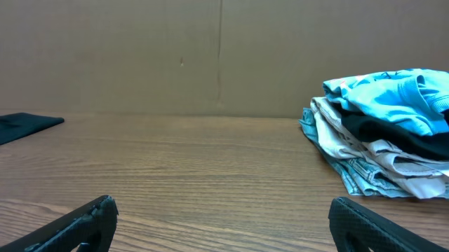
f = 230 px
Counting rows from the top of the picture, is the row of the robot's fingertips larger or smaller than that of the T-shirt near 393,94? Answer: The row number is larger for the robot's fingertips.
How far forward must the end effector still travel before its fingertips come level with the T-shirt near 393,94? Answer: 23.5 centimeters from the fingertips.
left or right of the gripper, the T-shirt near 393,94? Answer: Going by the photo, right.
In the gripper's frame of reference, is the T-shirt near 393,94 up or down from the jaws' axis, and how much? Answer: It's 2.1 centimeters down in the gripper's frame.
